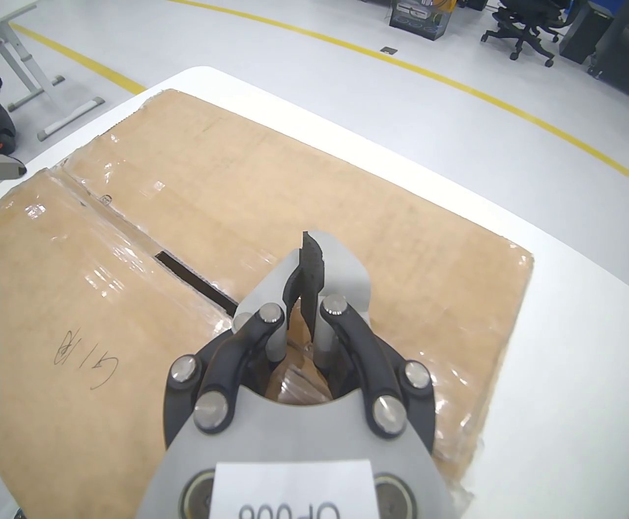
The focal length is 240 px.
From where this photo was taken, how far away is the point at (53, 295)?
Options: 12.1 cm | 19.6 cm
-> 12.1 cm
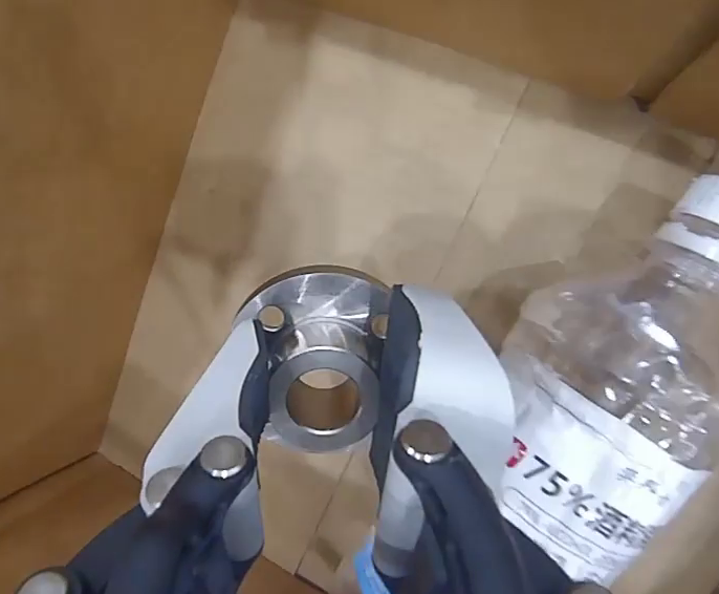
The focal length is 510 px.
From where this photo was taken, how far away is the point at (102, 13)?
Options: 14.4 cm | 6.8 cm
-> 14.4 cm
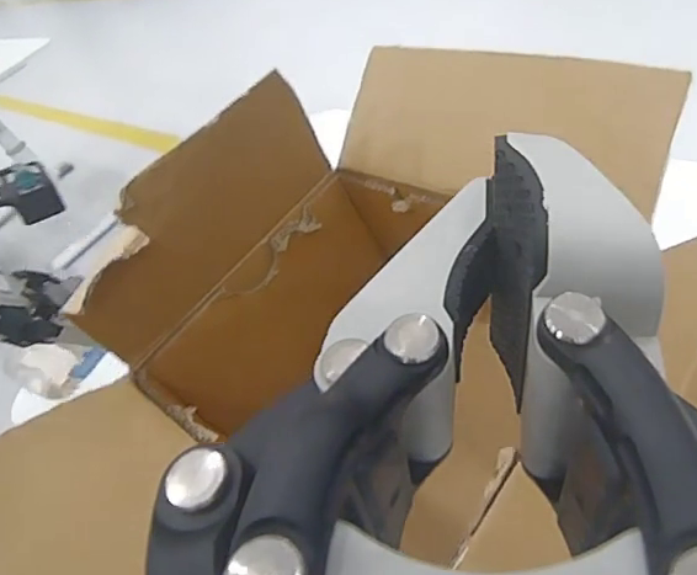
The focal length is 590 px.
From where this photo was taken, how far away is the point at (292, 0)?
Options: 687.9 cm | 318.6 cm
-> 318.6 cm
